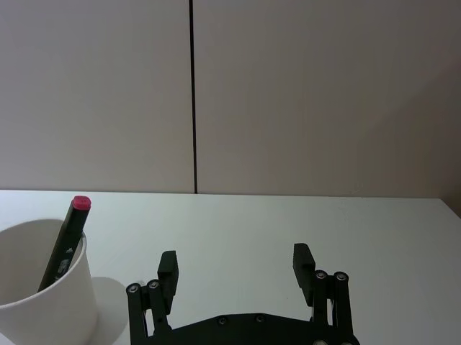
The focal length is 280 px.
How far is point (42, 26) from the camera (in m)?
0.331
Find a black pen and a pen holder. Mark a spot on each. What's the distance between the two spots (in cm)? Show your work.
Black pen: pixel (70, 231), depth ≈ 22.1 cm
Pen holder: pixel (56, 315), depth ≈ 22.9 cm
Offset across the image ≈ 7.2 cm
Depth offset = 22.9 − 22.1 = 0.8 cm
Straight-line distance = √(offset across the image² + depth offset²) = √(7.2² + 0.8²) = 7.2 cm
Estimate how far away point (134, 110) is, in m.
0.395
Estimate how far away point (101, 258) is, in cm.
37.1
